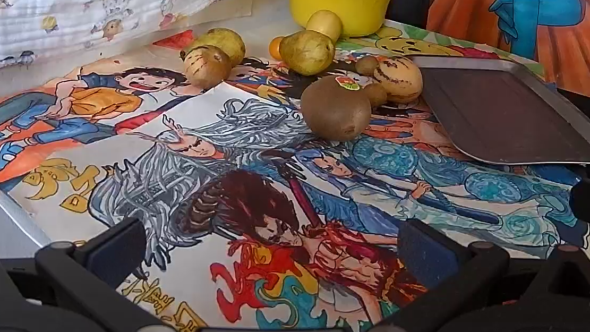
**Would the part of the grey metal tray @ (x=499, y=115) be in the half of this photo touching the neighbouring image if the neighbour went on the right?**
yes

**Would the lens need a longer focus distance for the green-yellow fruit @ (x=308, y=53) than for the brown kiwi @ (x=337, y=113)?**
yes

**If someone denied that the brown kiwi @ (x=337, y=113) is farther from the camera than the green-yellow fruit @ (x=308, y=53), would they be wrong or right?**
right

